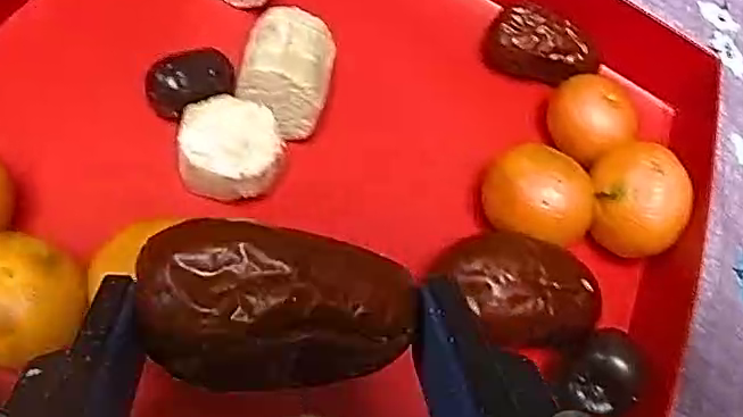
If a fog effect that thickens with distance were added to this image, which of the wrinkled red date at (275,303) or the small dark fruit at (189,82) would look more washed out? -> The small dark fruit
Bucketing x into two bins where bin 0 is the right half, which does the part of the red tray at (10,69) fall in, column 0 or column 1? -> Column 1
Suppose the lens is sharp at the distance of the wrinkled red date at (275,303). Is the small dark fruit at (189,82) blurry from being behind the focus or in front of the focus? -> Behind the focus
